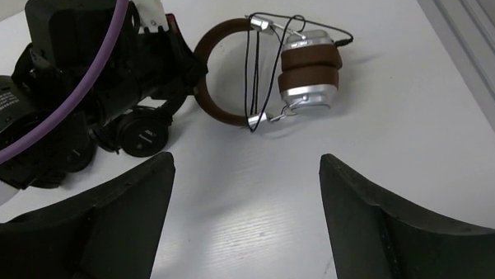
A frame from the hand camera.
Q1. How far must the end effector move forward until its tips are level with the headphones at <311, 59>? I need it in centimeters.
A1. 21

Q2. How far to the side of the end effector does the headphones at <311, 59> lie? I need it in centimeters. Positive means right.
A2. 7

